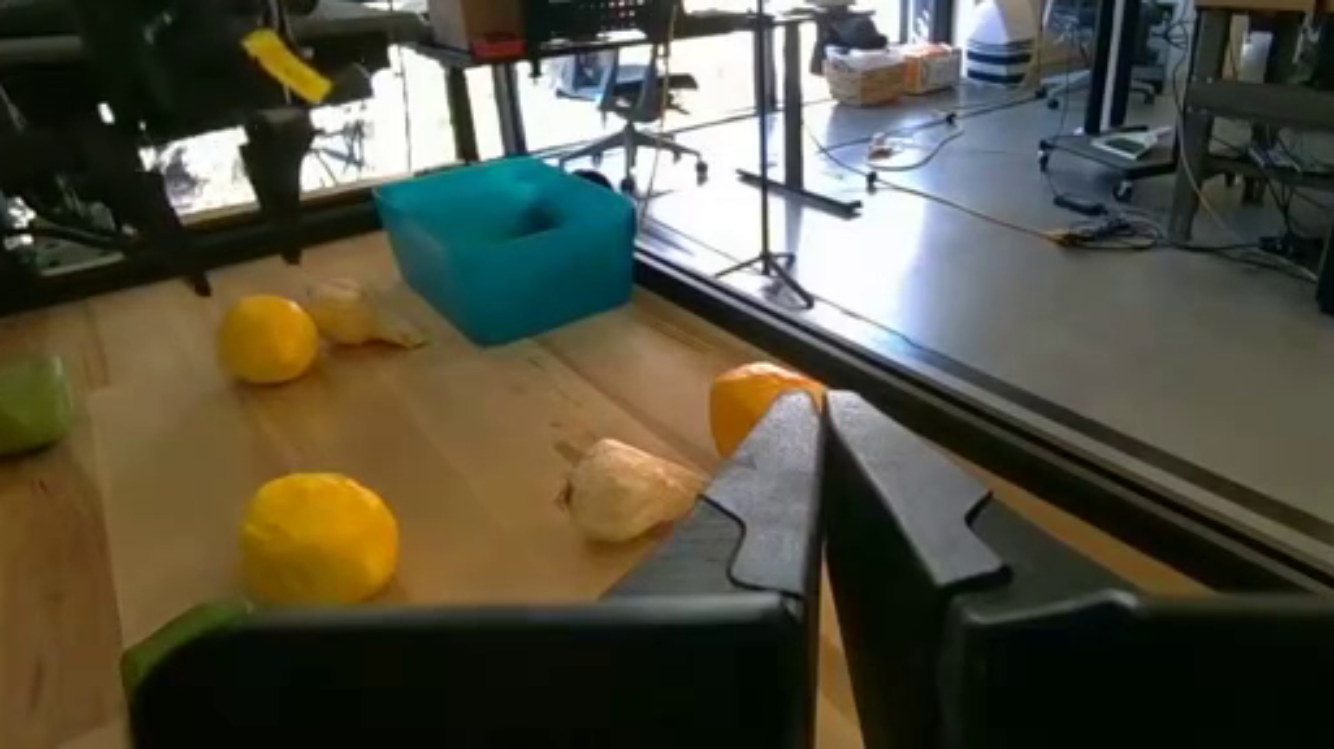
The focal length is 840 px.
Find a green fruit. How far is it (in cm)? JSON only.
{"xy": [16, 407], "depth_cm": 41.0}
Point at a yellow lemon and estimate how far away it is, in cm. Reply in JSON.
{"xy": [315, 537], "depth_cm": 29.9}
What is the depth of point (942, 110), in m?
5.088
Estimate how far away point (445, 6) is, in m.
2.480
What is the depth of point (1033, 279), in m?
2.784
